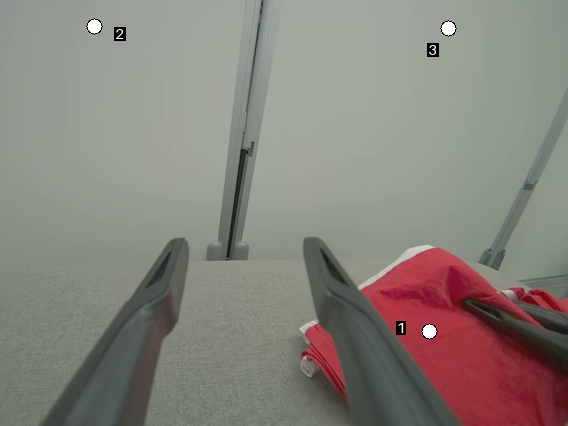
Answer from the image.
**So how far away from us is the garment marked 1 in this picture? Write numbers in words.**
twenty-five centimetres

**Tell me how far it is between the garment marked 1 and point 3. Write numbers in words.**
eighty-one centimetres

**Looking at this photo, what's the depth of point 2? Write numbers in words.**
forty-nine centimetres

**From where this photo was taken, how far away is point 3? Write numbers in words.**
seventy-six centimetres

